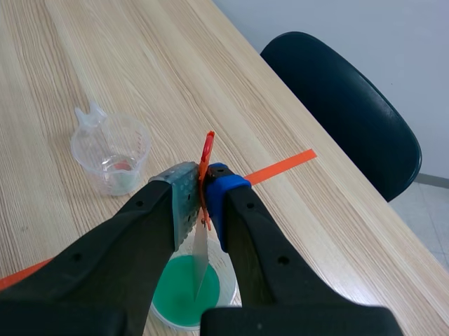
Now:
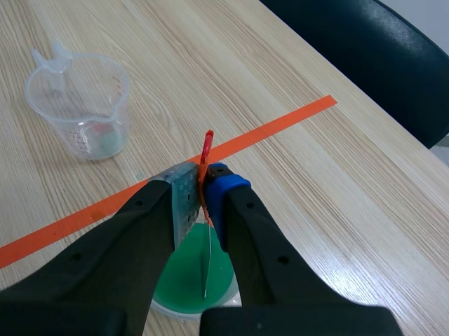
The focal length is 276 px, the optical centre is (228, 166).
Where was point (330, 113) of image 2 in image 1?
[310, 166]
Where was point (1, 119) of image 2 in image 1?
[40, 154]
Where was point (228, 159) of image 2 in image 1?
hidden
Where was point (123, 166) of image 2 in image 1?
hidden
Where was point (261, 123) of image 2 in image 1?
[251, 171]
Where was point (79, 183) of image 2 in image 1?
[101, 214]
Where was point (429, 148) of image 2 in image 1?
[388, 201]
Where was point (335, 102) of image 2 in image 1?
[315, 156]
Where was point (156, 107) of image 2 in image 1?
[166, 151]
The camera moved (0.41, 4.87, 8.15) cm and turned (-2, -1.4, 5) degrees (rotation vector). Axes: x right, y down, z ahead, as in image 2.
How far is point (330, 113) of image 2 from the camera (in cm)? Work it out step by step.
Same point in image 1: (310, 166)
Lens distortion: small
With the camera's turn undone = (310, 166) rotated by (2, 1.4, -5) degrees = (317, 149)
Parallax in y = 149 − 113 = 36 px
Pixels from centre = 149 − 166 = -17 px
Depth = (focal length × move down − pixels from centre × move ahead) / parallax = (276 × 4.87 − (-17) × 8.15) / 36 = (1344.12 − (-138.55)) / 36 = 1482.67 / 36 = 41.2 cm
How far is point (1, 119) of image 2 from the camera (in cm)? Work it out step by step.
Same point in image 1: (40, 154)
Lens distortion: too large to triangulate
Depth ≈ 33.2 cm
